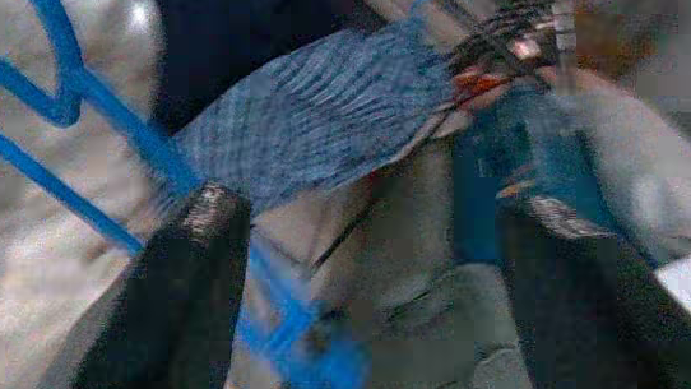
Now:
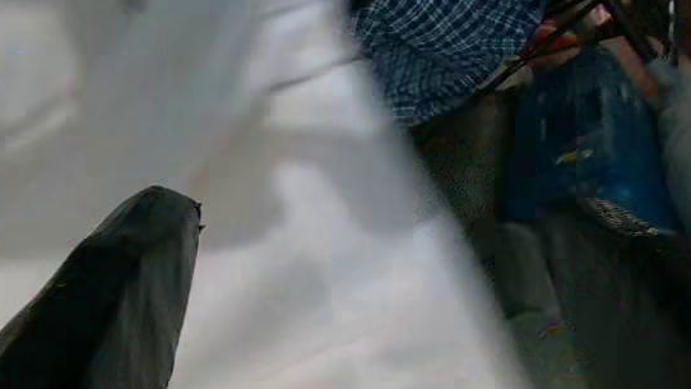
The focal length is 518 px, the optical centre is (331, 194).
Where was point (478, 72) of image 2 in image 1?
[390, 125]
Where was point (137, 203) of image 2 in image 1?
on the gripper
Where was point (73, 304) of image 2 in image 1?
on the gripper
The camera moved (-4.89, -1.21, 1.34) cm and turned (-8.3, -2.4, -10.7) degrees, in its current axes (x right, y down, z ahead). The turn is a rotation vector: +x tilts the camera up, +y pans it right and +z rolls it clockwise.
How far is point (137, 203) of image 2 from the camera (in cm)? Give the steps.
In image 1: it moves with the camera, so can't triangulate
Depth by eye: about 8.5 cm
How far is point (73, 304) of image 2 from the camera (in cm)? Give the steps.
In image 1: it moves with the camera, so can't triangulate
Depth by eye: about 6.3 cm
